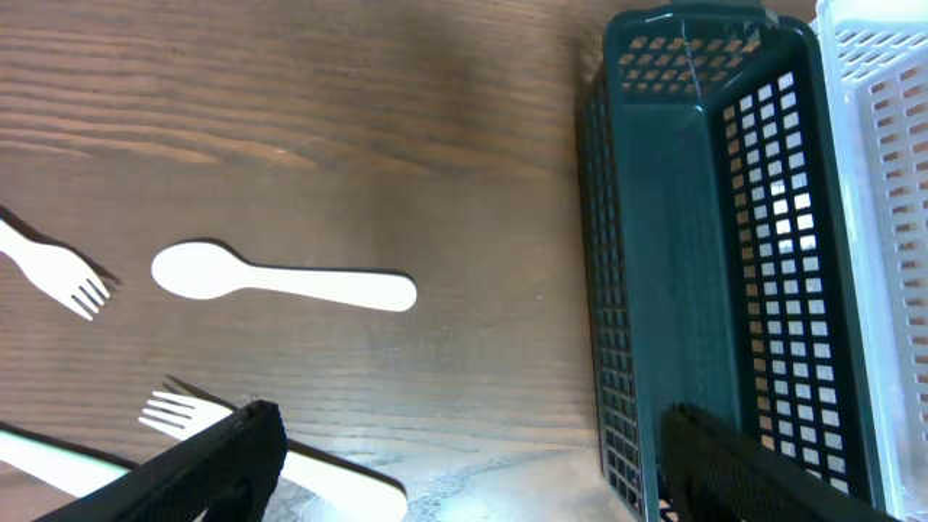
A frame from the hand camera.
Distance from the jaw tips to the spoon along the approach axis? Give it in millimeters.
188 millimetres
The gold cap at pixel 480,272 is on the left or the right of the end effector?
No gold cap in view, so I can't say.
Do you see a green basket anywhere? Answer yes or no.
yes
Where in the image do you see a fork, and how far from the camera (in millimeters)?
60,276, 276 millimetres
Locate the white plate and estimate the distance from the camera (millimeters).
I don't see a white plate.
